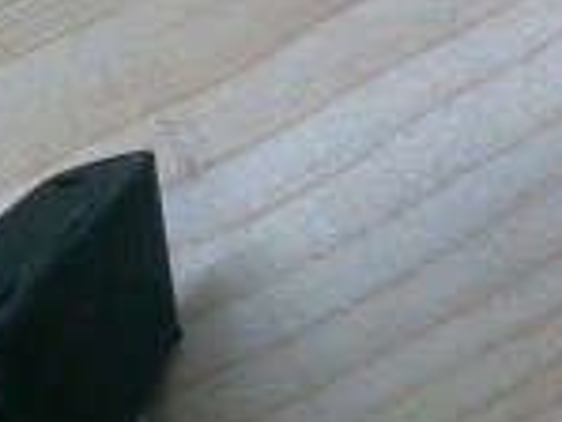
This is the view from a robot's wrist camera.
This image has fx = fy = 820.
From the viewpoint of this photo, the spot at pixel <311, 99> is 11.7 cm away.
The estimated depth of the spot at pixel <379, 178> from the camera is 11.0 cm.
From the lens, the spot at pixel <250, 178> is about 11.3 cm away.
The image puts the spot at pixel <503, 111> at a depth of 11.1 cm.
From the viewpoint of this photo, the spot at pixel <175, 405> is 10.2 cm away.
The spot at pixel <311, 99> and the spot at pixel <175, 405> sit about 4.5 cm from each other.
